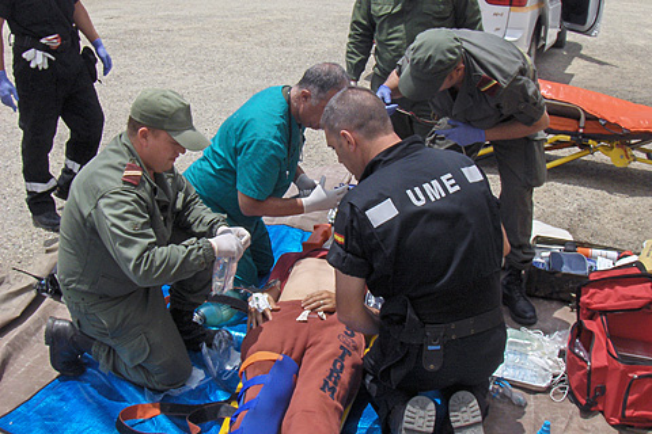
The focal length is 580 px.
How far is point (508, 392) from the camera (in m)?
2.719
